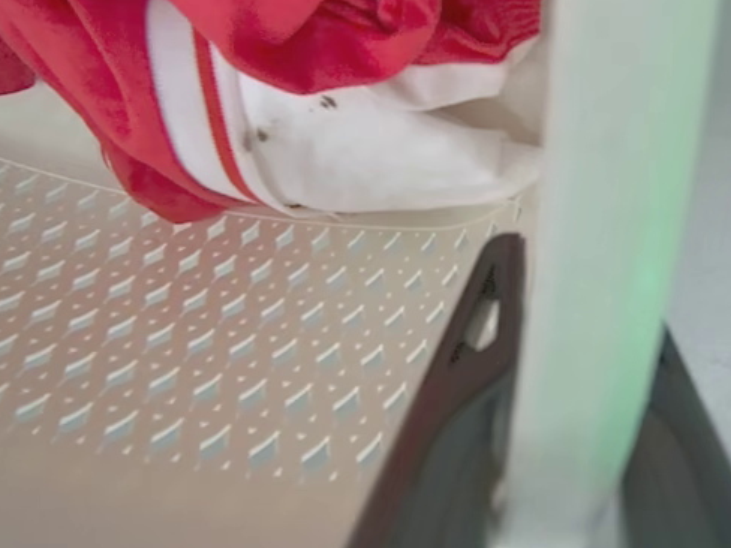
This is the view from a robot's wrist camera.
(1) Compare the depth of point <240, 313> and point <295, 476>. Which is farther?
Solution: point <240, 313>
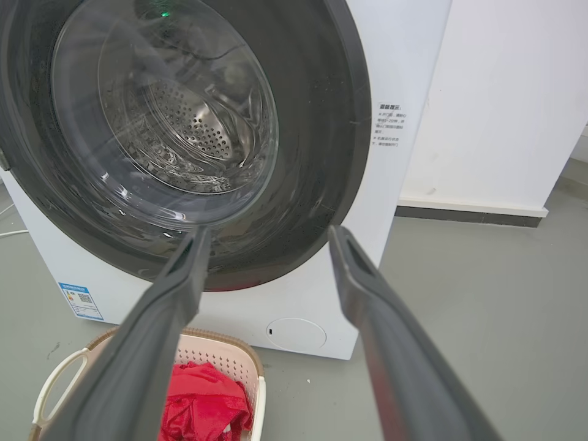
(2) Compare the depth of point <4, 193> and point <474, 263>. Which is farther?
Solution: point <4, 193>
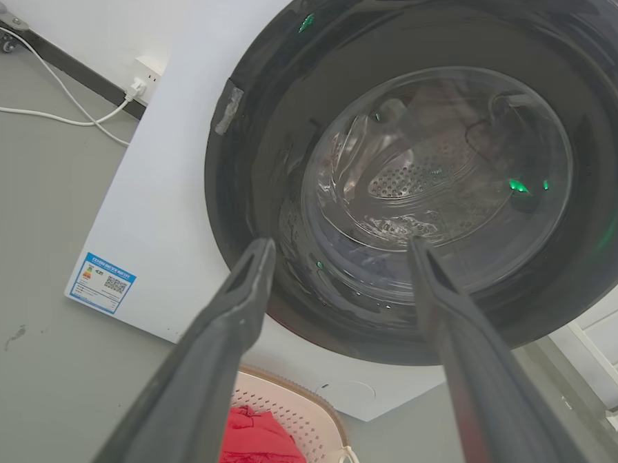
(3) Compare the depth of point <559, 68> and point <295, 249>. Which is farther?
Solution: point <295, 249>
